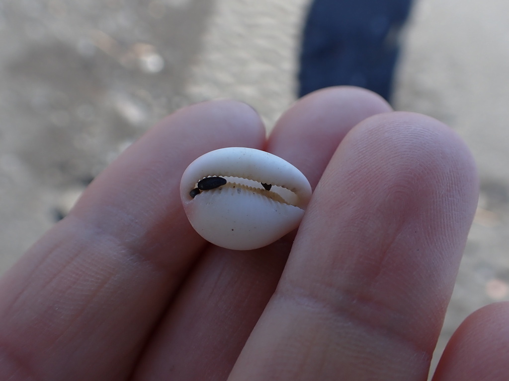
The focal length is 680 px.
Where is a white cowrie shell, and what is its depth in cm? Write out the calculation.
Location: (244, 197)
Opposite edges: (180, 194), (308, 200)
Apparent size = √((308 - 180)² + (200 - 194)²) = 128 px
Real size ≈ 1.7 cm
Depth = focal length · real size / apparent size = 680 · 1.7 / 128 = 9.0 cm
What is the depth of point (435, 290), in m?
0.09
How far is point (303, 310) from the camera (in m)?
0.08
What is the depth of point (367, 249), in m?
0.09
